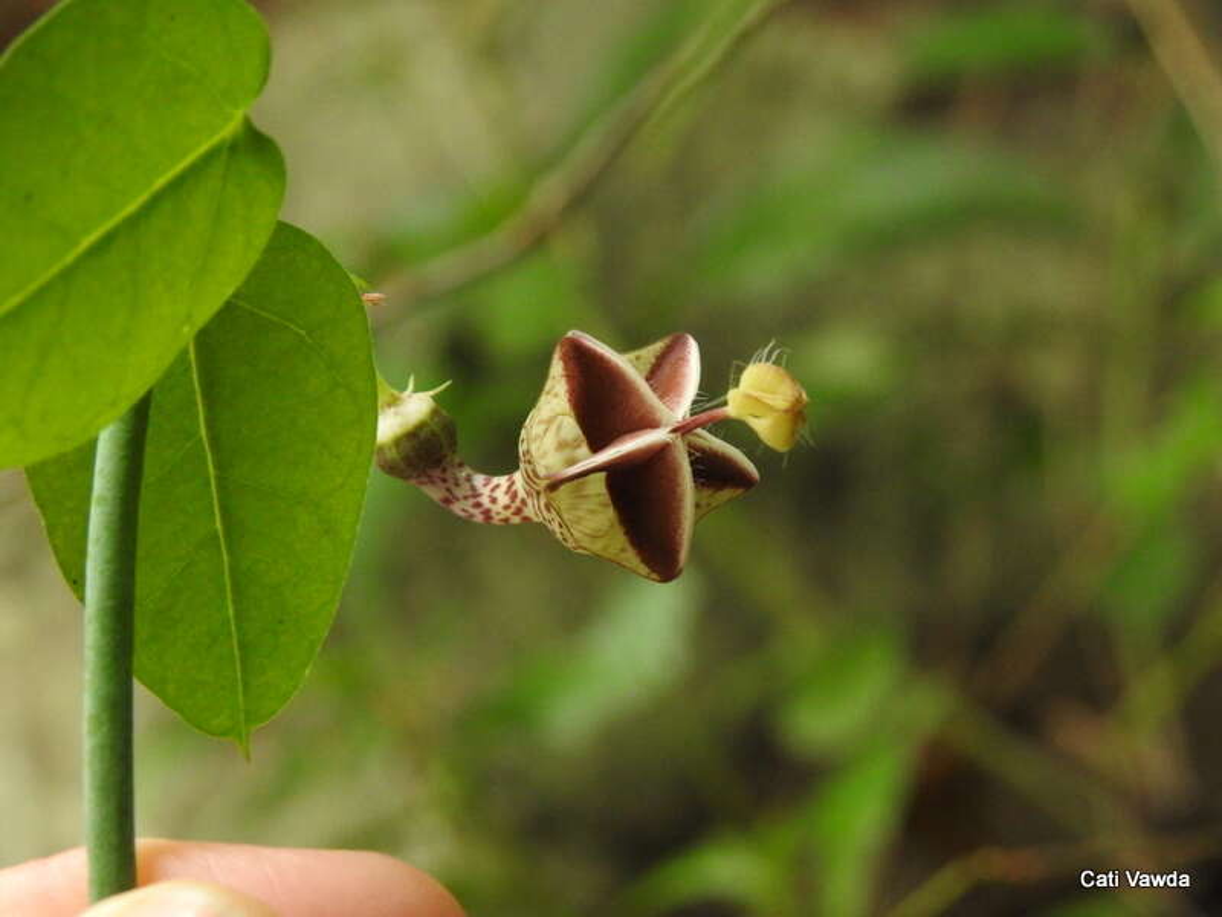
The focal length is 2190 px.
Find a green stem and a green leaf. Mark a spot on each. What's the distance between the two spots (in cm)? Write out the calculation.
Green stem: at (112, 656), depth ≈ 16.6 cm
Green leaf: at (245, 491), depth ≈ 18.7 cm
Difference in the image plane ≈ 1.4 cm
Depth difference = 18.7 − 16.6 = 2.1 cm
Total distance = √(difference in the image plane² + depth difference²) = √(1.4² + 2.1²) = 2.5 cm
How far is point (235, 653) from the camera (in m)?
0.189
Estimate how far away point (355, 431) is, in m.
0.179
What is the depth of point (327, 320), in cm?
17.7
